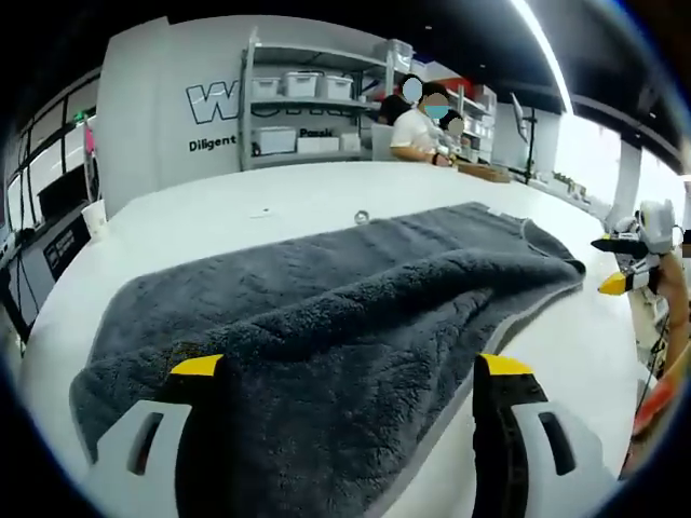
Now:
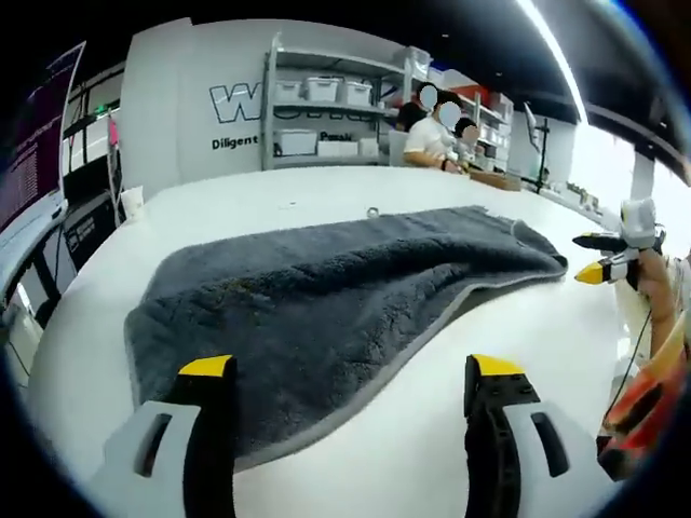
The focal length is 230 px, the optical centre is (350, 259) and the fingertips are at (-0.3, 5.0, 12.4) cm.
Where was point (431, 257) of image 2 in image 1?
[450, 286]
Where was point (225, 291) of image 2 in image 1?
[167, 363]
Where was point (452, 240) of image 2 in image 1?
[474, 258]
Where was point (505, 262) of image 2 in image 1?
[529, 279]
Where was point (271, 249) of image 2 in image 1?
[236, 281]
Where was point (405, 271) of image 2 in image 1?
[418, 311]
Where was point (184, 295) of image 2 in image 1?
[120, 366]
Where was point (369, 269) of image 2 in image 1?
[367, 315]
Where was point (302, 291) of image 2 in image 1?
[272, 359]
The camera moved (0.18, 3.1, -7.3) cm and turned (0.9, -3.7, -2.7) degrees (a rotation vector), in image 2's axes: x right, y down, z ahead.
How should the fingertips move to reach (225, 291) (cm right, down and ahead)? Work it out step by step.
In image 1: (167, 363)
Lens distortion: too large to triangulate
Depth by eye ≈ 17.6 cm
Right of the camera ≈ -10.8 cm
Down from the camera ≈ 2.8 cm
Offset = (right, down, depth) - fingertips = (-10.8, 2.8, 17.6) - (-0.3, 5.0, 12.4) = (-10.5, -2.2, 5.2) cm
Between the fingers? no
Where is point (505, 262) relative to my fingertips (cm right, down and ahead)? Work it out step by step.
In image 1: (529, 279)
Lens distortion: too large to triangulate
Depth by eye ≈ 25.3 cm
Right of the camera ≈ 20.6 cm
Down from the camera ≈ 0.5 cm
Offset = (right, down, depth) - fingertips = (20.6, 0.5, 25.3) - (-0.3, 5.0, 12.4) = (20.9, -4.5, 12.9) cm
Between the fingers? no
